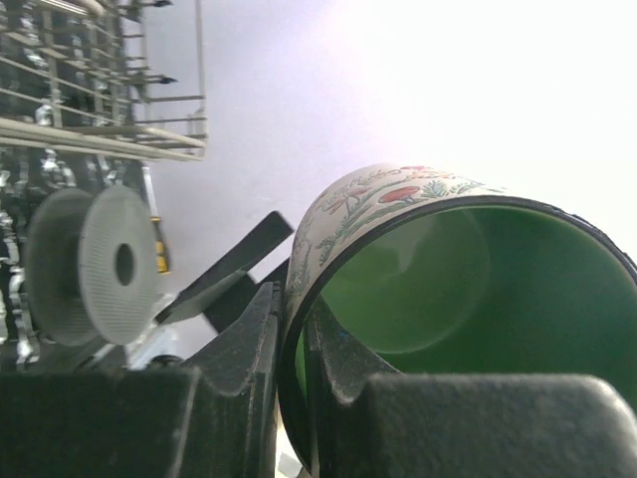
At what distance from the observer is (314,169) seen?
73.9 centimetres

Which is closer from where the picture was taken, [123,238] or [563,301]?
[563,301]

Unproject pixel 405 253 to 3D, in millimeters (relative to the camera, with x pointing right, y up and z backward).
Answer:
(39, -6, -195)

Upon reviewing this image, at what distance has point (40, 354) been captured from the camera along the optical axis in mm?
458

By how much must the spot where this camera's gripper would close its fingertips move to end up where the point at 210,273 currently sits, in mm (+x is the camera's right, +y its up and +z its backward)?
(-65, -4, -144)

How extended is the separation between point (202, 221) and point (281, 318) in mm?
686

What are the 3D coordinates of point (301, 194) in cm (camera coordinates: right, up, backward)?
(-3.1, 7.7, -75.0)

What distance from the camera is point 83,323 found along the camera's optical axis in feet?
1.743

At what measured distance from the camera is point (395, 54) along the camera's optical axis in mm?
693

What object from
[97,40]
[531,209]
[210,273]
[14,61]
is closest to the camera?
[531,209]

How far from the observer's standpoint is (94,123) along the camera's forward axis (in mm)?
575

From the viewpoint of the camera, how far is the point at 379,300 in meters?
0.205

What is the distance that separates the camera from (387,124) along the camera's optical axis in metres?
0.716

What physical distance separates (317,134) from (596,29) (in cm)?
44.6

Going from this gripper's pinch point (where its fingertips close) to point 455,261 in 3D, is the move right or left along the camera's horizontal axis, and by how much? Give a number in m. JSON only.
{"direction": "right", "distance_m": 0.067}

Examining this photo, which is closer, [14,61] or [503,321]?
[503,321]

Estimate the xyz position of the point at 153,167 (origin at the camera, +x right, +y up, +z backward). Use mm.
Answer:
(-293, 127, -752)

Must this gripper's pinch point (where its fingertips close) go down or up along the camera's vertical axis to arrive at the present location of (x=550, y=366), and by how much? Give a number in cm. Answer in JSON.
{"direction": "down", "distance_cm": 2.3}

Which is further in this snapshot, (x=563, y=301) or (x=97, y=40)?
(x=97, y=40)

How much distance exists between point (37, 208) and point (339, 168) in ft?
1.481

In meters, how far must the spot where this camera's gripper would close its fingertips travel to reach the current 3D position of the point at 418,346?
0.081

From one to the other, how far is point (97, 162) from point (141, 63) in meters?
0.223

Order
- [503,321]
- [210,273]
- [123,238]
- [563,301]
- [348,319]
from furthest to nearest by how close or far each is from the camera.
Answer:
[123,238], [210,273], [348,319], [503,321], [563,301]

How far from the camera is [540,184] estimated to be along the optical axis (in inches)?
28.20

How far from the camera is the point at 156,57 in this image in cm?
70.9

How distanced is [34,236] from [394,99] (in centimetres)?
55.1

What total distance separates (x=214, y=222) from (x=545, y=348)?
680 mm
